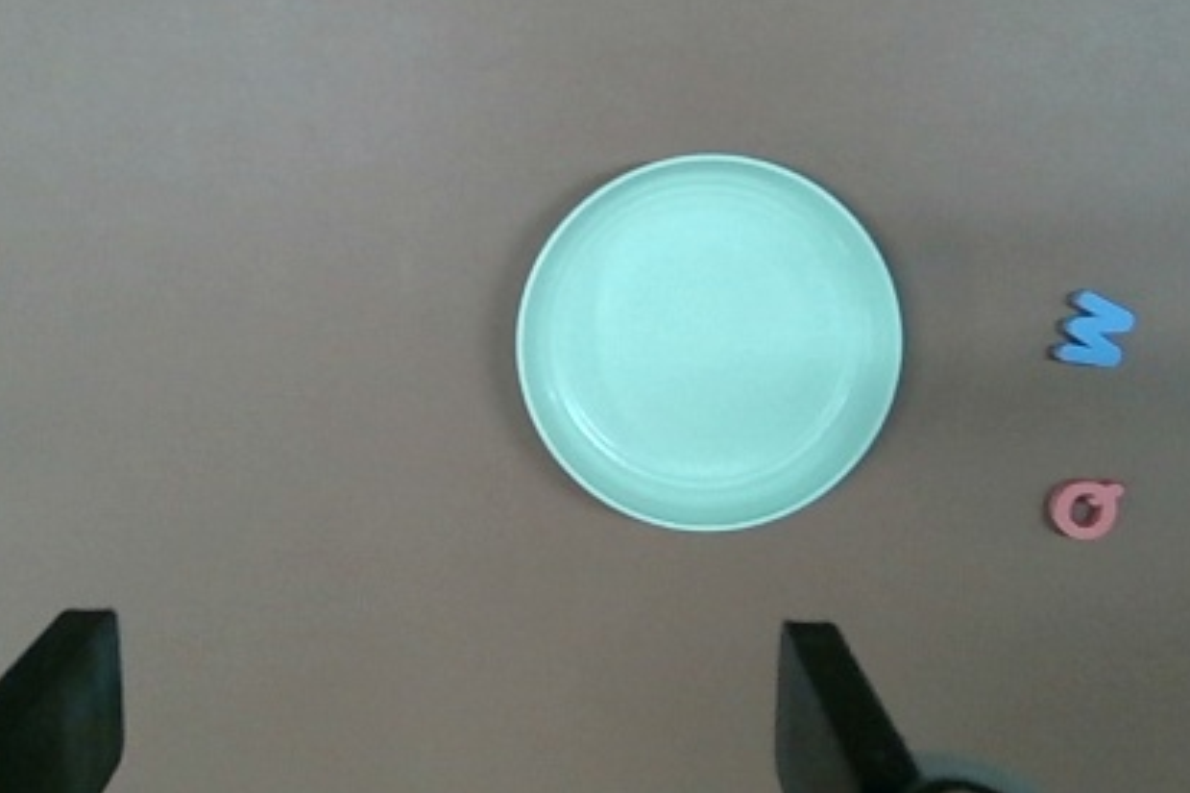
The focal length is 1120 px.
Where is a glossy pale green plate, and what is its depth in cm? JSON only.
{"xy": [707, 312], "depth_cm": 60.0}
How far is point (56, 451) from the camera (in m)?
0.637
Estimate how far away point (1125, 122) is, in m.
0.582
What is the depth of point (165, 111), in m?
0.613
